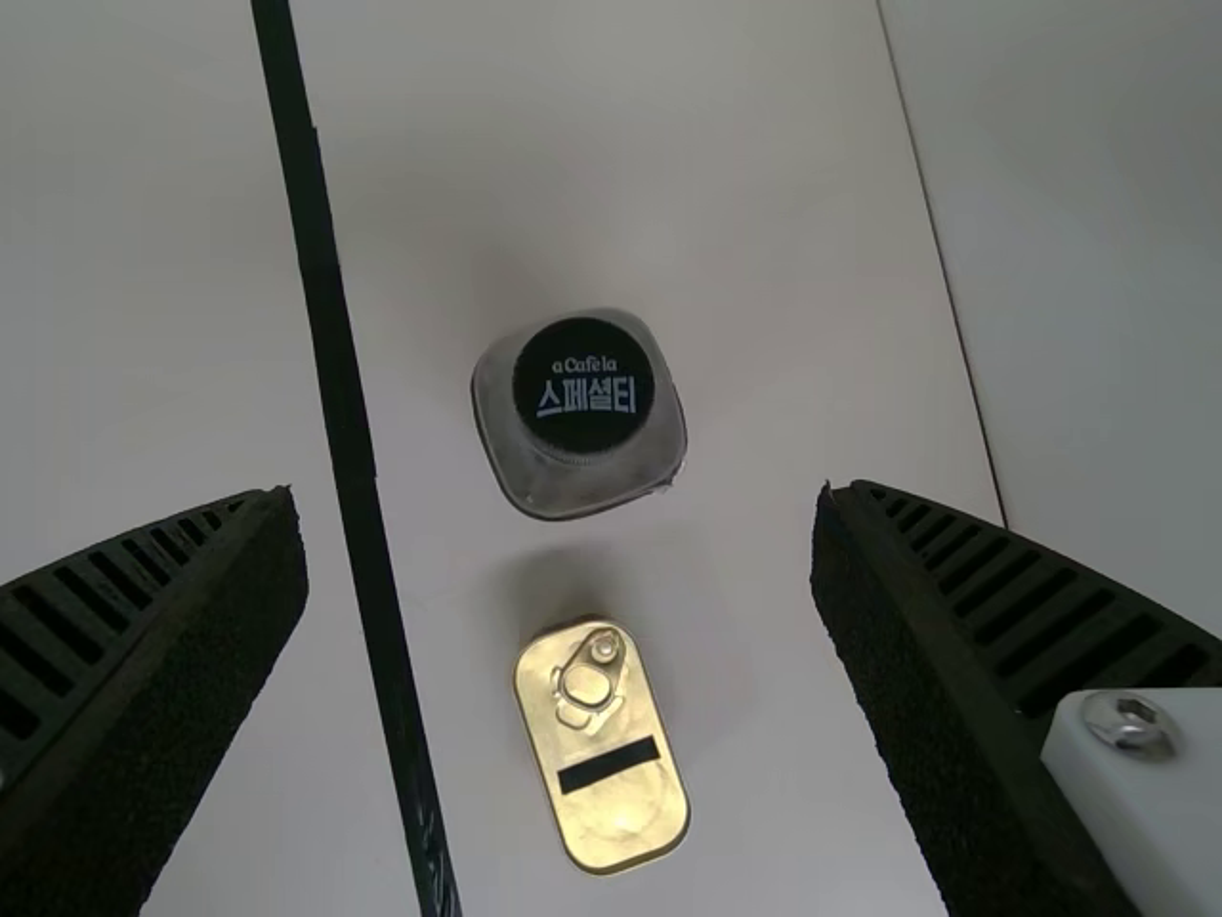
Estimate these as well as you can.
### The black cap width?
3.8 cm.

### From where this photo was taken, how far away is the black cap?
20.4 cm.

